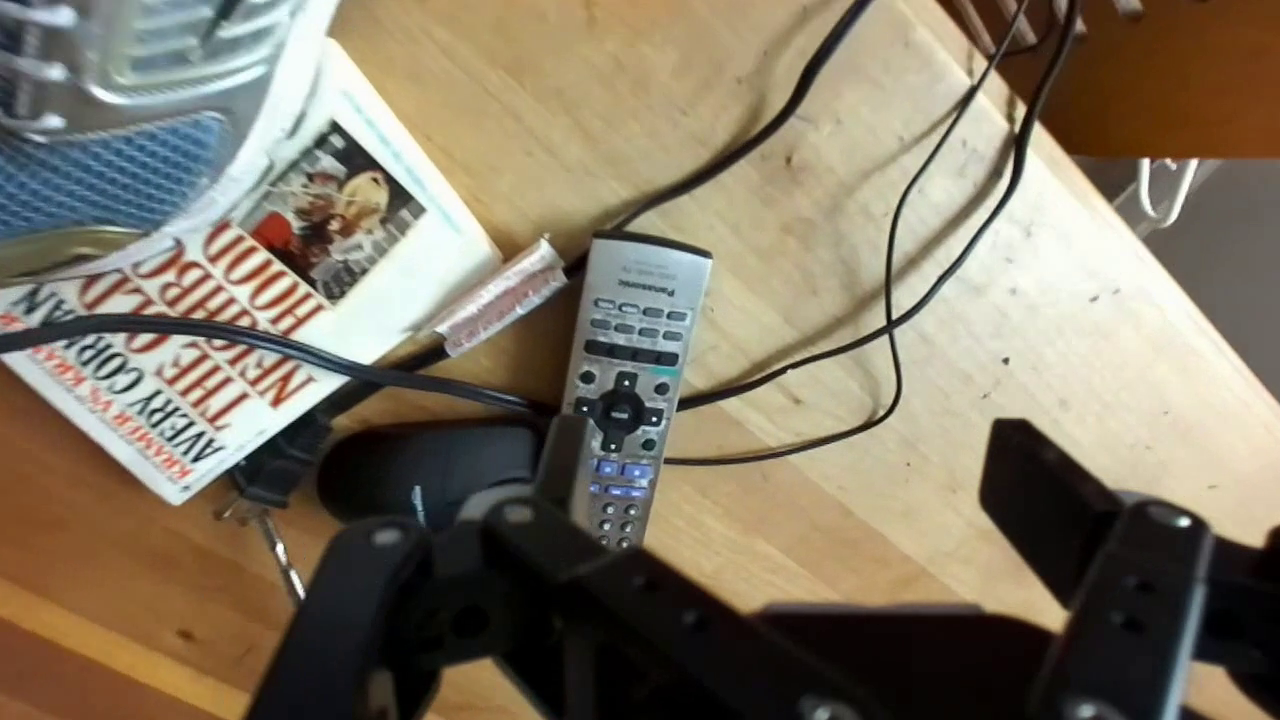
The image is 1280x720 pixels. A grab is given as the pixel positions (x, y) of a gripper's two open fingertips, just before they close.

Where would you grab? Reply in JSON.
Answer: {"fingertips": [[751, 95], [801, 144]]}

